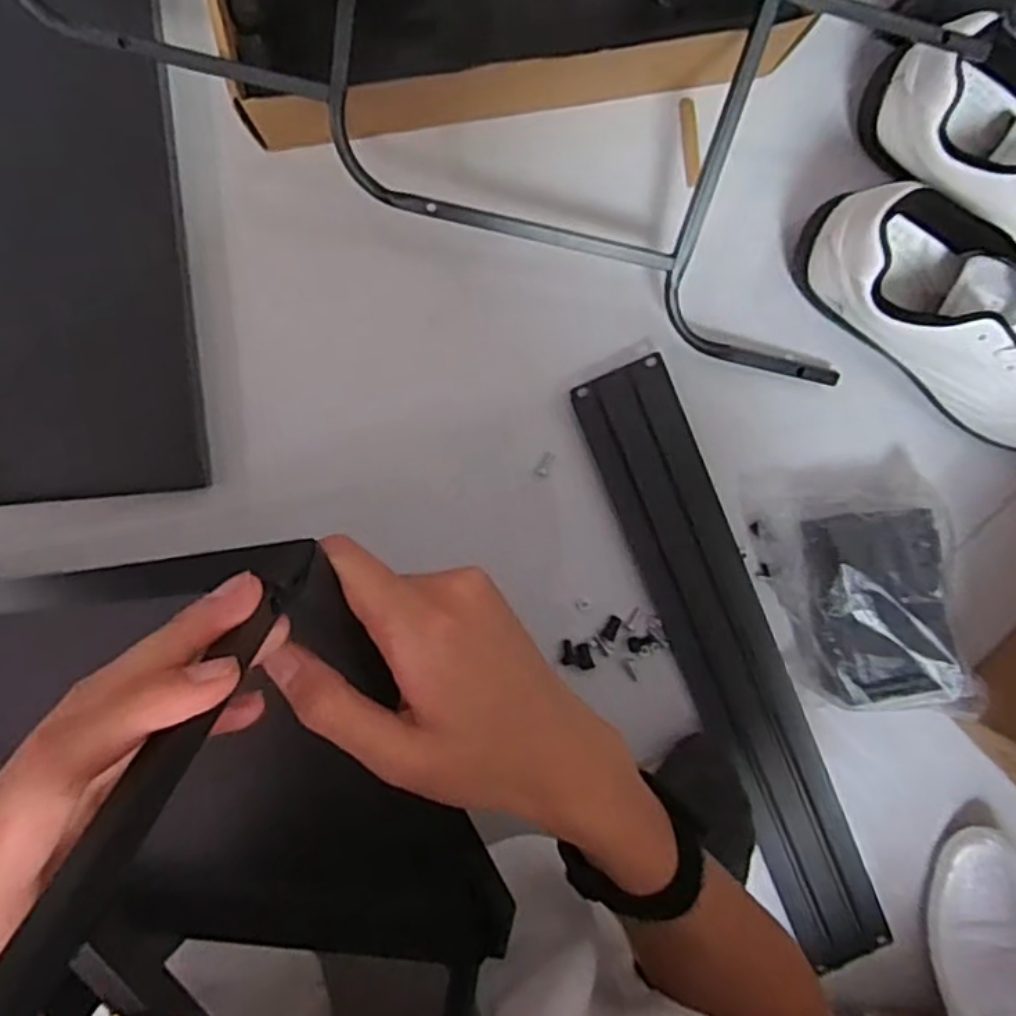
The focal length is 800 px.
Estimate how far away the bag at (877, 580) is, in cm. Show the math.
Edge pixels: (835, 464), (885, 710)
Real size ≈ 17.6 cm
Size in pixels = √((885 - 835)² + (710 - 464)²) = 251 px
Depth = focal length · real size / size in pixels = 800 · 17.6 / 251 = 56.1 cm
